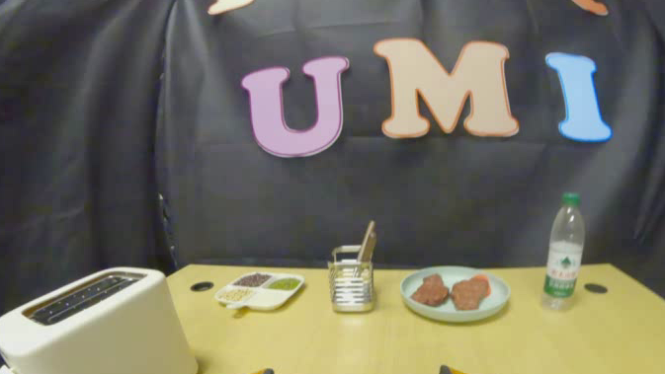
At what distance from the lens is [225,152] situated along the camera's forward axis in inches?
38.26

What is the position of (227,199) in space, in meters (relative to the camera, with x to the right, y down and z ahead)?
(-0.325, 0.035, 0.973)

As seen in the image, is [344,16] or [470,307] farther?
[344,16]

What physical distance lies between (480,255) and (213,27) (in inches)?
48.49

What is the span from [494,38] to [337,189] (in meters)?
0.698

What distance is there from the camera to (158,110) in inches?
38.97

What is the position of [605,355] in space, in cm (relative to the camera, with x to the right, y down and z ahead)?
(39.2, 25.1, 27.5)

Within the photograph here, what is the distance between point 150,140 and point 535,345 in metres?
1.173

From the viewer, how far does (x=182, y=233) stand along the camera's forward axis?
3.274ft

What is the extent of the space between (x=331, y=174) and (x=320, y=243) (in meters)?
0.229

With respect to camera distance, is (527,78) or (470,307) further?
(527,78)

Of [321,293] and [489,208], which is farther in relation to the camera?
[489,208]

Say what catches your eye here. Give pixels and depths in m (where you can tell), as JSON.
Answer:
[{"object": "water bottle", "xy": [564, 253]}, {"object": "small divided dish", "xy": [259, 288], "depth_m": 0.619}, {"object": "wooden table", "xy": [610, 356], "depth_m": 0.269}, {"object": "white toaster", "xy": [102, 348], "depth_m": 0.202}, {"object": "clear holder", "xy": [353, 284]}, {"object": "pale green plate", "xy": [456, 294], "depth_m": 0.525}]

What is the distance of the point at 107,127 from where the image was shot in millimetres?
785

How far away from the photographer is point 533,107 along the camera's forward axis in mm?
752

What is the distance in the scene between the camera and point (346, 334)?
1.489 ft

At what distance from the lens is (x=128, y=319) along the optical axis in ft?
0.809

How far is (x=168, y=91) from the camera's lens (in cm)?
99.3
